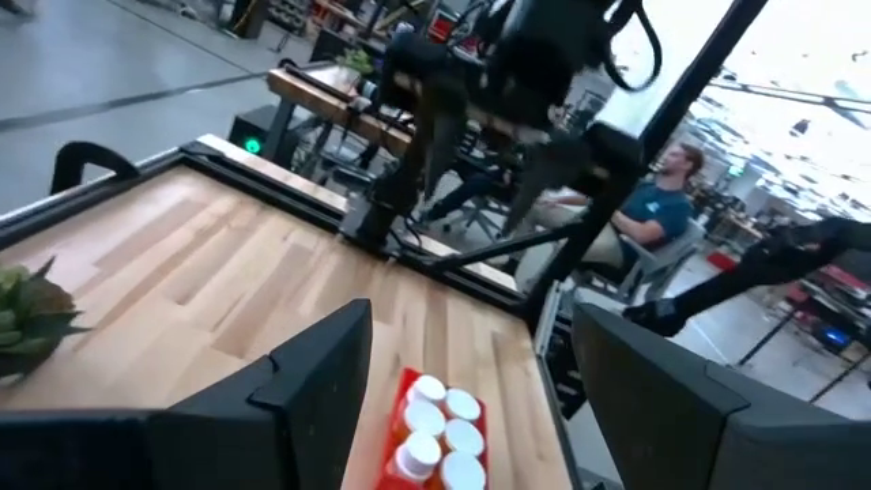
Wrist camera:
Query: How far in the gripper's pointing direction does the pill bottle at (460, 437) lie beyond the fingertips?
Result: 0.27 m
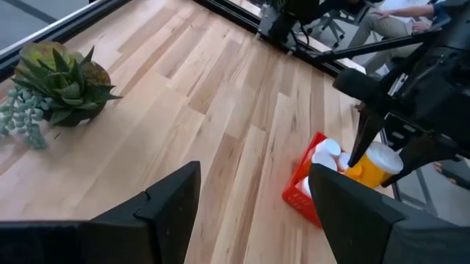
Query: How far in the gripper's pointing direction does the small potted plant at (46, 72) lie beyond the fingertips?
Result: 0.16 m
